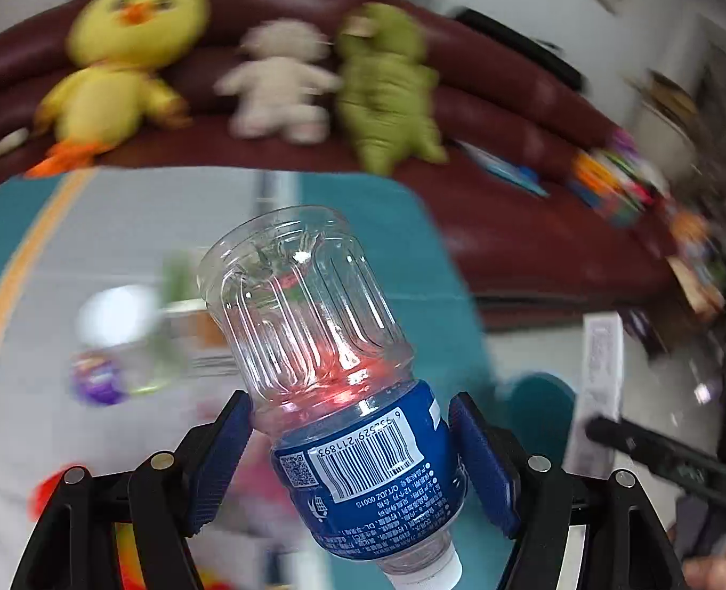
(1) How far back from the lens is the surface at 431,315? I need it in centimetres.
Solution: Roughly 37.3 cm.
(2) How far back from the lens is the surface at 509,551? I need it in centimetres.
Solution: Roughly 21.7 cm.
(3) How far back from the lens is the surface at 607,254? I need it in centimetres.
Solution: Roughly 95.0 cm.
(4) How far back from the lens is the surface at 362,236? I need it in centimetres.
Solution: Roughly 43.3 cm.
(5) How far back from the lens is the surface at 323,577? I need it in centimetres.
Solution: Roughly 17.7 cm.
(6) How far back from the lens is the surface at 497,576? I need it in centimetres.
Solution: Roughly 19.9 cm.
